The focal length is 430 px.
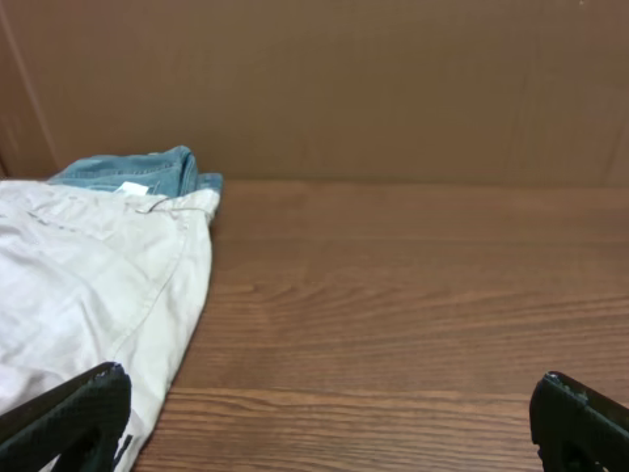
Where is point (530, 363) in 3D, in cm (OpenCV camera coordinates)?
(16.6, 9.9, 31.8)

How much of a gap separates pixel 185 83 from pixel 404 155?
317mm

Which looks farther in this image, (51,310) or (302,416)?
(51,310)

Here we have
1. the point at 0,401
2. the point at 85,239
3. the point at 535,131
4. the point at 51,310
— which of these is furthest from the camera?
the point at 535,131

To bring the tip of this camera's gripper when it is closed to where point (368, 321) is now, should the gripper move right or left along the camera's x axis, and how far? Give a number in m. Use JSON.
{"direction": "right", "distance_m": 0.044}

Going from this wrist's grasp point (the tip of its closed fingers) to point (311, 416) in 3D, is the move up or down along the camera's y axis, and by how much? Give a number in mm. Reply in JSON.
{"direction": "down", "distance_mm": 88}

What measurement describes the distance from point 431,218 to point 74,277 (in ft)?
1.274

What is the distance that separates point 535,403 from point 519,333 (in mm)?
287

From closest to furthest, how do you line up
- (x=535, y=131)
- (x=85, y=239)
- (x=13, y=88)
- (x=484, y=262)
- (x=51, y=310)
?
(x=51, y=310), (x=85, y=239), (x=484, y=262), (x=535, y=131), (x=13, y=88)

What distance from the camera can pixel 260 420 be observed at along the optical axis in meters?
0.285

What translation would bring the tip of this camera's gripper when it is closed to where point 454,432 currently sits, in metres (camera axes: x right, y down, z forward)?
(0.087, 0.094, 0.177)

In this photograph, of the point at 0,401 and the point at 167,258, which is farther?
the point at 167,258

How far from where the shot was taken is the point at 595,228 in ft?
1.619

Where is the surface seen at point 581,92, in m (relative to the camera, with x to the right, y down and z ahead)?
(0.348, -0.187, 0.535)

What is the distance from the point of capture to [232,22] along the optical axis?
537 millimetres

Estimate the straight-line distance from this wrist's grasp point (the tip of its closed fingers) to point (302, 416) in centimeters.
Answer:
21.1

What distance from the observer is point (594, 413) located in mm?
72

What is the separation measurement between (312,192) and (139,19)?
0.311 meters

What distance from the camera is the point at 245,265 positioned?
0.447m

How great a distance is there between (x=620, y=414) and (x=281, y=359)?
0.927 ft

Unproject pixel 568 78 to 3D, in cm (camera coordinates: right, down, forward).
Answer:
(32.6, -20.3, 52.7)

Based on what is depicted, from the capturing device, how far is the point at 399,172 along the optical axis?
0.615 metres

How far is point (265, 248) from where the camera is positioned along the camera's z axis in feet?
1.556

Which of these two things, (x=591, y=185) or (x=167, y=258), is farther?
(x=591, y=185)

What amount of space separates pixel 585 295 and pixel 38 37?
725 mm

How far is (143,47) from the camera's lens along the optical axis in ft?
1.857

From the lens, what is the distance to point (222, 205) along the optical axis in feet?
1.863
